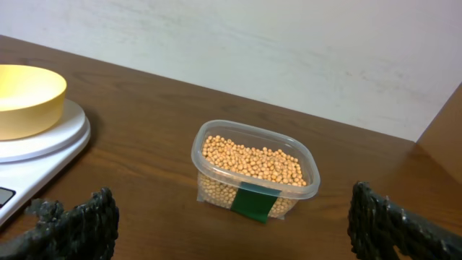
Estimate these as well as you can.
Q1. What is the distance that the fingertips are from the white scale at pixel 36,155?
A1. From the fingertips, the distance to the white scale at pixel 36,155 comes to 27.4 centimetres.

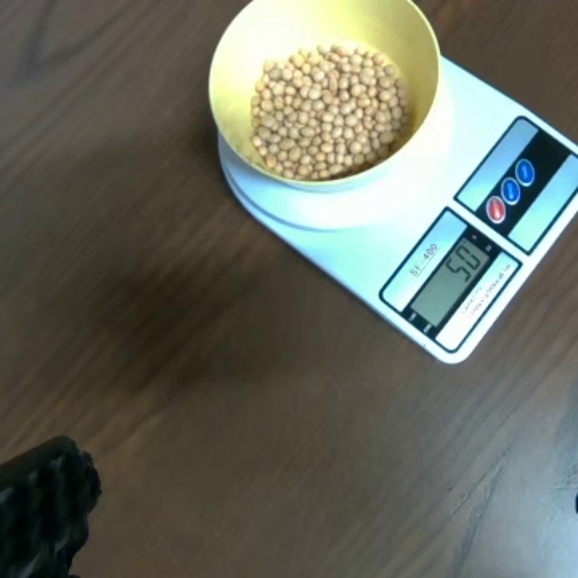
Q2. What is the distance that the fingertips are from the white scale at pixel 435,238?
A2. From the fingertips, the distance to the white scale at pixel 435,238 comes to 22.5 centimetres.

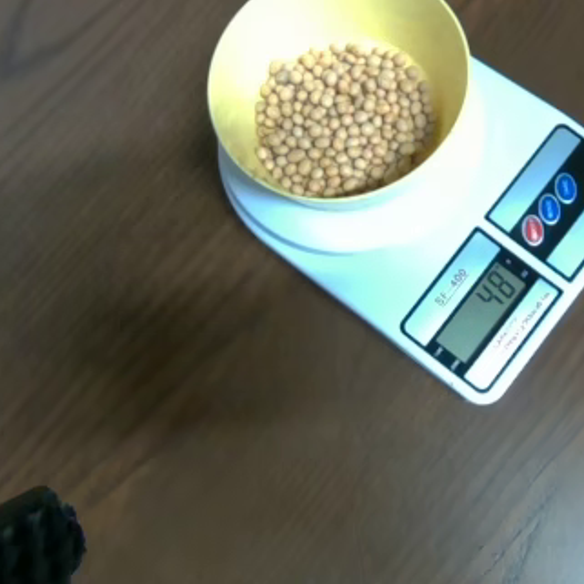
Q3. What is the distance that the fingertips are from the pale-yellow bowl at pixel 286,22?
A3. From the fingertips, the distance to the pale-yellow bowl at pixel 286,22 comes to 26.8 centimetres.

